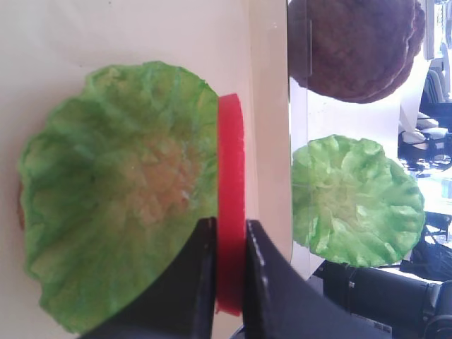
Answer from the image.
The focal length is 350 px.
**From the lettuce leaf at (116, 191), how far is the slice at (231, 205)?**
6.5 cm

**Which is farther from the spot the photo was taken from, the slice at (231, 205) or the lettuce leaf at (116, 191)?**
the lettuce leaf

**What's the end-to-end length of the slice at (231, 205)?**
6.9 cm

